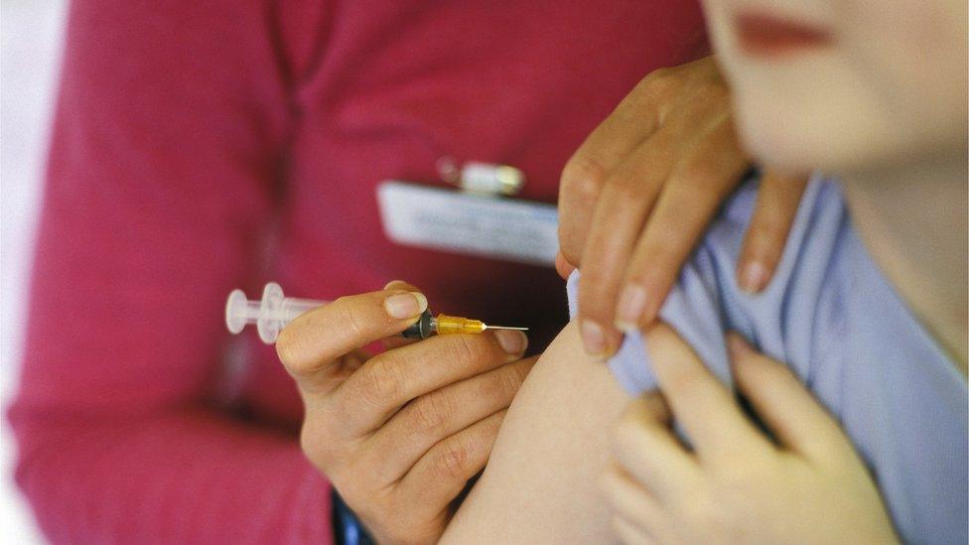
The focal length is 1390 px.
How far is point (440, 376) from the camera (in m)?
0.458
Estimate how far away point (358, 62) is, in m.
0.561
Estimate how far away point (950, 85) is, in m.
0.321
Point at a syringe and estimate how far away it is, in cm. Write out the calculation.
Position in the image: (291, 309)
Opposite edges: (225, 309), (526, 330)
Span in the image = √((526 − 225)² + (330 − 309)²) = 302 px
Real span ≈ 10.8 cm
Depth = focal length × real span ÷ span in the image = 1390 × 10.8 ÷ 302 = 49.7 cm
